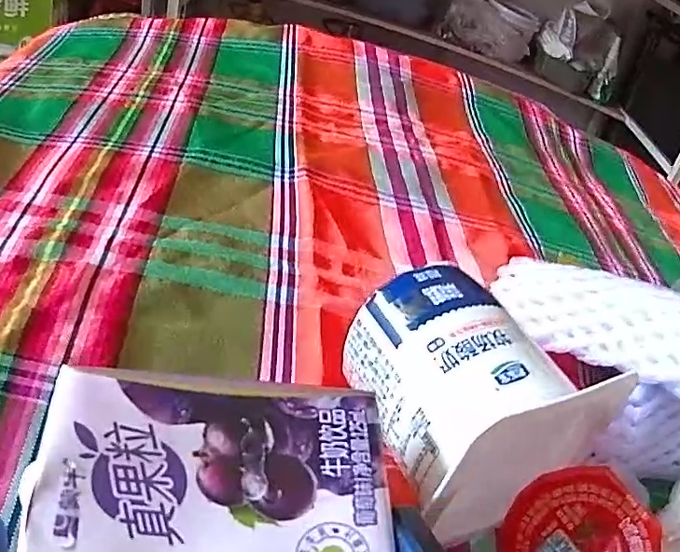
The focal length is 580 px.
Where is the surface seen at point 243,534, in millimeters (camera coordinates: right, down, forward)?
(-16, 47, 95)

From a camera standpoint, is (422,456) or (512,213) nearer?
(422,456)

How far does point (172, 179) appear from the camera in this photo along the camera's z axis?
234 millimetres

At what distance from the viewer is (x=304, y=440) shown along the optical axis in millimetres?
112

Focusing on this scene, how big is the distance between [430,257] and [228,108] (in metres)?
0.141

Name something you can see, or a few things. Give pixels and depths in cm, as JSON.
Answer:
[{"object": "red round lid", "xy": [579, 545], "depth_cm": 13.2}, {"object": "white yogurt cup", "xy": [449, 373], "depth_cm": 13.1}, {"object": "purple milk carton", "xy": [206, 503], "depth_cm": 9.8}, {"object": "plaid tablecloth", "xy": [159, 186], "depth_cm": 22.8}]

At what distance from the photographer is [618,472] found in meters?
0.170

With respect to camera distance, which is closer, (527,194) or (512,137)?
(527,194)

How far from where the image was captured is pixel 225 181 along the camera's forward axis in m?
0.246

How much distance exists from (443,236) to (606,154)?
269 mm

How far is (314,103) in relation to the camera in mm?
342

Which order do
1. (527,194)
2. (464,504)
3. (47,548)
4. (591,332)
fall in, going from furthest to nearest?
1. (527,194)
2. (591,332)
3. (464,504)
4. (47,548)

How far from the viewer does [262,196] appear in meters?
0.244

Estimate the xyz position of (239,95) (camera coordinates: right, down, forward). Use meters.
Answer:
(-0.054, -0.107, 0.324)

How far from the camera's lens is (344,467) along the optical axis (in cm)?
11.1

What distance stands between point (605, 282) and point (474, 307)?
2.84 inches

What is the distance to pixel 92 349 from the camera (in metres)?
0.155
